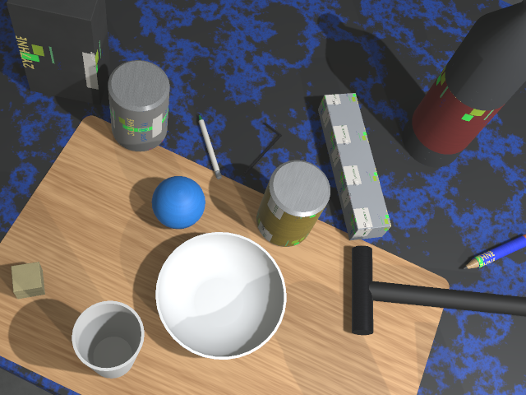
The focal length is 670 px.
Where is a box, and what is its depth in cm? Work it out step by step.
Location: (63, 46)
Endpoints: (20, 52), (108, 52)
Apparent size = 108 - 20 = 88 px
Actual size ≈ 11.0 cm
Distance = focal length · actual size / apparent size = 670 · 11.0 / 88 = 83.8 cm
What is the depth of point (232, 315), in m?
0.826
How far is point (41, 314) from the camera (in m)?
0.794
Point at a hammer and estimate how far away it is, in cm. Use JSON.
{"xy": [415, 295], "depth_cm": 85.3}
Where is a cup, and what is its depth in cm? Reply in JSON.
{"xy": [108, 338], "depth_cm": 79.1}
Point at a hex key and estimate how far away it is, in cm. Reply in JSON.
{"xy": [266, 150], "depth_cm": 93.2}
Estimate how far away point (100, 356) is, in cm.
78.2
